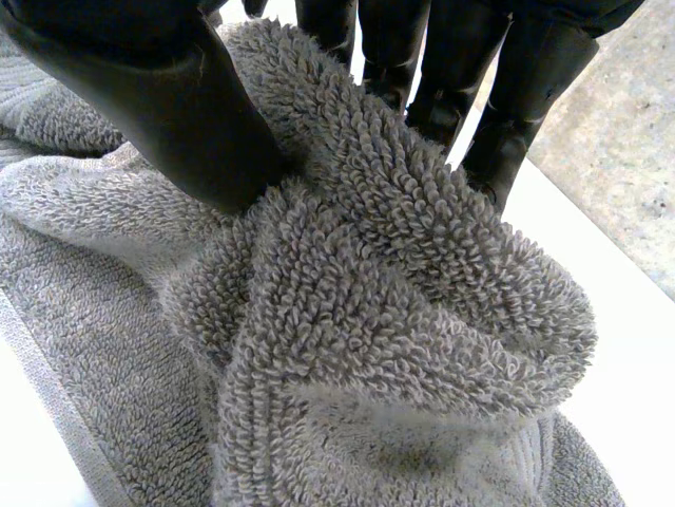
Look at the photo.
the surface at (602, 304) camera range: 488 mm
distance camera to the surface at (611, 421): 369 mm
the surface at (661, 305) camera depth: 542 mm
